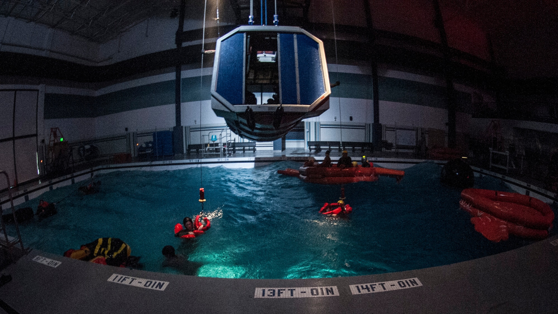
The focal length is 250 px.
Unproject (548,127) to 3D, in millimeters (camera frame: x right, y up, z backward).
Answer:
(8767, 962, -8078)

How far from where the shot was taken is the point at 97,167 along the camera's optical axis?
9688 millimetres

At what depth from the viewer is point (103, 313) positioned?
5.77 ft

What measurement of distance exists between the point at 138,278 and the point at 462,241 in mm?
4829

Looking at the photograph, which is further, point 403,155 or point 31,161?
point 403,155

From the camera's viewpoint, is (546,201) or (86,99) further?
(86,99)

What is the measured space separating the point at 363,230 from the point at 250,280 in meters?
3.33

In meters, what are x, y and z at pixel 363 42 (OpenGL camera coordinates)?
(3.71, 5.02, -10.84)

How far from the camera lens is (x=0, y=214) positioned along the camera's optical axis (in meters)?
2.43

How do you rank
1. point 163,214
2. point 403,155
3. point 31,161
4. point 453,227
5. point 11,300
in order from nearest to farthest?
point 11,300 < point 453,227 < point 163,214 < point 31,161 < point 403,155

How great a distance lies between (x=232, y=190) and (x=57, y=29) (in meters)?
9.40

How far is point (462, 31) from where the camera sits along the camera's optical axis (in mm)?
11266

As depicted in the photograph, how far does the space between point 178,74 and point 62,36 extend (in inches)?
170

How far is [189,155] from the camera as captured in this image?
11.0 metres

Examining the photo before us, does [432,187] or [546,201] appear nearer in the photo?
[546,201]

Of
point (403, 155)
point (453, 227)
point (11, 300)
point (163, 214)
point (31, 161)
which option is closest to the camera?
point (11, 300)

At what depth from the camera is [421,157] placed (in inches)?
381

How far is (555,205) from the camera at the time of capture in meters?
5.00

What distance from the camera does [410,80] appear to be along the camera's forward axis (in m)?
11.9

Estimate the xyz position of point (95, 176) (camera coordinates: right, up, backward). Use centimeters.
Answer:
(-707, -74, -955)

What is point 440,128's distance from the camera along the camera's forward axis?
12.0m

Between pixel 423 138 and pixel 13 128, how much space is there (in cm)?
1430

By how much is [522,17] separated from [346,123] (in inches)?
259
